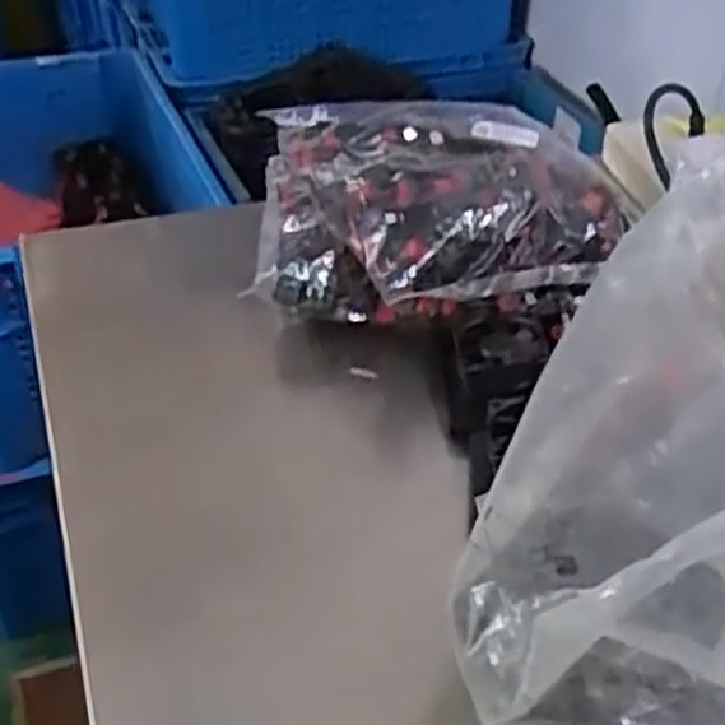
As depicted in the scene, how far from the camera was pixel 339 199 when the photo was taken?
624mm

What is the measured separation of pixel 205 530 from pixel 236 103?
3.196ft

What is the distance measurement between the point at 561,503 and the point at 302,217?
35.7 centimetres

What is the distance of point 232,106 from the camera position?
1.43 m

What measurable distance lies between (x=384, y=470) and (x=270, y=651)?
12.8 centimetres

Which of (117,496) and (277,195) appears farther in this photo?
(277,195)

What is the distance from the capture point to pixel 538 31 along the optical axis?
1.53 meters

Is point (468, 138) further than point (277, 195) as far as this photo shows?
No

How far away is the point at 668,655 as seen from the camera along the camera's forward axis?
32.8 centimetres

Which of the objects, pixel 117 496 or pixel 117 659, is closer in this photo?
pixel 117 659

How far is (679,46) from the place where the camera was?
1225 mm

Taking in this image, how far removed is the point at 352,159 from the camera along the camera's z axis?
2.079 ft

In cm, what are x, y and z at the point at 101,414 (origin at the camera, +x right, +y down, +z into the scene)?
(-15.9, 3.3, 61.8)

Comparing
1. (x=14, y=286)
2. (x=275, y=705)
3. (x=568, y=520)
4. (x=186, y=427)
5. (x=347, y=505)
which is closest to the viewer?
(x=568, y=520)

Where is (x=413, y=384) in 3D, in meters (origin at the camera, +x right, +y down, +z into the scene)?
(0.030, 0.014, 0.600)

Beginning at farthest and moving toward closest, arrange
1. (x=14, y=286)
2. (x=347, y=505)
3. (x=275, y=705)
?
(x=14, y=286) > (x=347, y=505) > (x=275, y=705)

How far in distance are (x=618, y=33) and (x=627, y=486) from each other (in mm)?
1137

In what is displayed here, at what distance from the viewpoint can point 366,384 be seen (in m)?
0.61

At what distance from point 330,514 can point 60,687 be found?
1.618ft

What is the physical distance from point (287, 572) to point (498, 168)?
0.27 m

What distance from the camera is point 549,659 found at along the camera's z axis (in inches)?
13.16

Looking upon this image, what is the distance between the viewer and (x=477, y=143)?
0.63 meters

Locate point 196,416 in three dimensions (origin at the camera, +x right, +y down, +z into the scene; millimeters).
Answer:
(-102, 34, 625)
